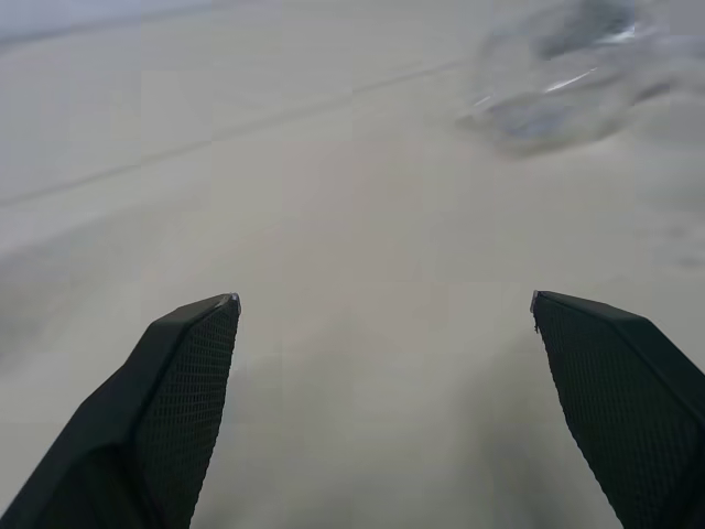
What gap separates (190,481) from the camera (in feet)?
0.234

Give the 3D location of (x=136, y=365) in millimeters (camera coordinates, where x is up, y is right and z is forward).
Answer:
(-15, -33, 66)

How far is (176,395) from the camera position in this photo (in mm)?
68

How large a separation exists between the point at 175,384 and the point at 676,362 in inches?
3.03

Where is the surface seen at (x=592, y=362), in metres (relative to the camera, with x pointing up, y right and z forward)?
(-0.017, 0.044, 0.078)

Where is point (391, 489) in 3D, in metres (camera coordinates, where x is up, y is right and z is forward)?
(-0.046, 0.008, 0.089)

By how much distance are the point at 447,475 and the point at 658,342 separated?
0.051 metres

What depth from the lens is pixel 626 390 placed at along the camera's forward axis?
0.069 metres

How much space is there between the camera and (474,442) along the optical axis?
10.3 centimetres

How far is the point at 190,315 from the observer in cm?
8.0

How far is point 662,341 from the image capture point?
0.068 m

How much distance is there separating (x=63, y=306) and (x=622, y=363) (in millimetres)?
189

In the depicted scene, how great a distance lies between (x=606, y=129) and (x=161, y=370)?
275 mm

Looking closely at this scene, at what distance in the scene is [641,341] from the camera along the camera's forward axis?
0.068m

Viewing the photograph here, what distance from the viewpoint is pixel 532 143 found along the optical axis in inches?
9.55

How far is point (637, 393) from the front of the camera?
67 mm
